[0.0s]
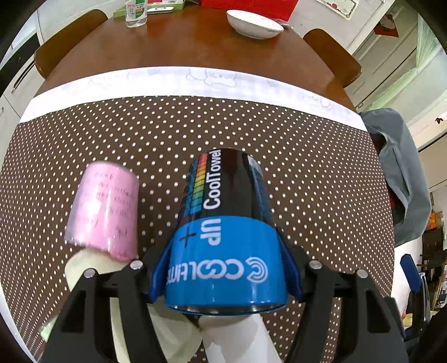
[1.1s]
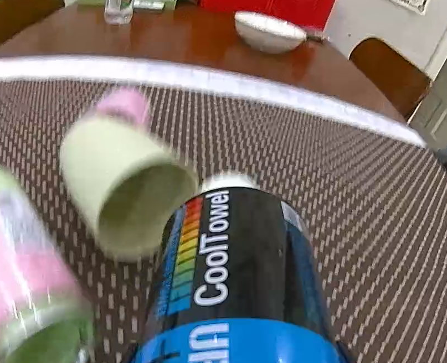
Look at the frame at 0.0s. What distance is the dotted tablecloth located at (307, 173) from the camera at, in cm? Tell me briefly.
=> Depth: 22.5cm.
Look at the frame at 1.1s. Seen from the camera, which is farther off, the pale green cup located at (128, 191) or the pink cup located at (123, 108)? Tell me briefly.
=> The pink cup is further.
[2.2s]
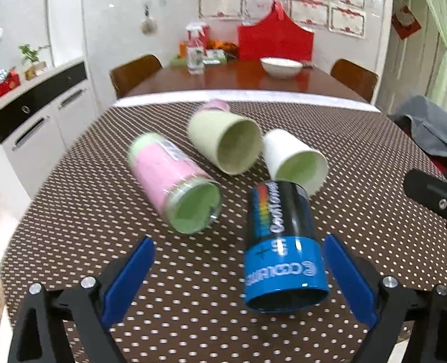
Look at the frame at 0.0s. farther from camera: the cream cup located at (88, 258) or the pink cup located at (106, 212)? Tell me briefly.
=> The pink cup is the more distant one.
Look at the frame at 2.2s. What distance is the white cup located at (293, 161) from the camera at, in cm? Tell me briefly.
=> I'd say 26.0cm.
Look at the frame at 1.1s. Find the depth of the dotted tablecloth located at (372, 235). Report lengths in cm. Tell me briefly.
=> Close to 33.3cm.
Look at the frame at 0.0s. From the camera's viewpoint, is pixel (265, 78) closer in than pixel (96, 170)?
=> No.
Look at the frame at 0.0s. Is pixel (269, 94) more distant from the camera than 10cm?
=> Yes.
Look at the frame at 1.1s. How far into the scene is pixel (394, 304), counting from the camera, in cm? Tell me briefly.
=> Around 26.8cm.
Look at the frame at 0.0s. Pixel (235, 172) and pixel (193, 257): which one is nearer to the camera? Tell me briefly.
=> Pixel (193, 257).
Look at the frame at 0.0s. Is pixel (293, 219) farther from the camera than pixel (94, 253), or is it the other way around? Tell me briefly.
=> The farther one is pixel (293, 219).
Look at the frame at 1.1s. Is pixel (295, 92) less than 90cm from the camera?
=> Yes.
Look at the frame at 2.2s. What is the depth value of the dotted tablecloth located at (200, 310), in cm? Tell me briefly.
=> The dotted tablecloth located at (200, 310) sits about 17.3cm away.
